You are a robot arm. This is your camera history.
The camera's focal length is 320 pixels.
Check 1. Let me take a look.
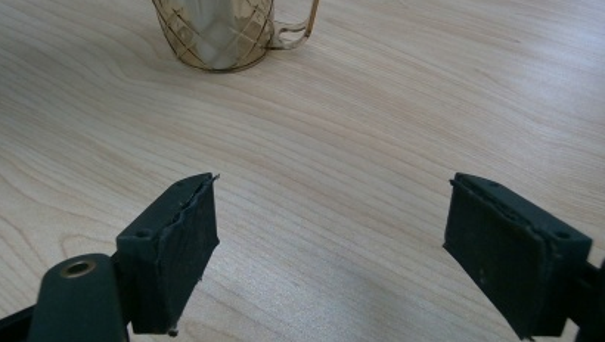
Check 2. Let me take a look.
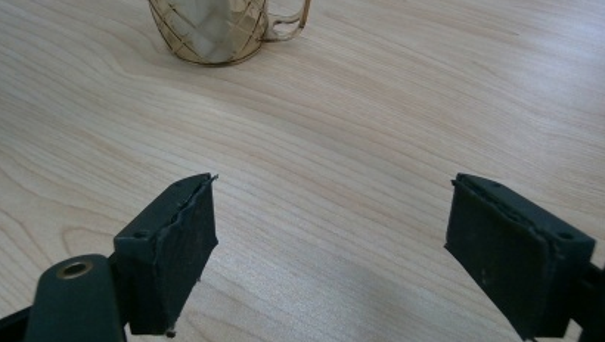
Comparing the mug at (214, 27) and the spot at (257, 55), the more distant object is the spot at (257, 55).
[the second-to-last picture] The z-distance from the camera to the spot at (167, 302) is 2.6 in.
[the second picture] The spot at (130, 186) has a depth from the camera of 6.0 in.
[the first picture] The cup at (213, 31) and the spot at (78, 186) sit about 4.3 in from each other.
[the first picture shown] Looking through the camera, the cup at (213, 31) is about 7.2 in away.
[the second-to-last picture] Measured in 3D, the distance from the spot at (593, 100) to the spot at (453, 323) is 7.6 in.
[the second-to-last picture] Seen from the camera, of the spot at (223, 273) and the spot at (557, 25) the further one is the spot at (557, 25).
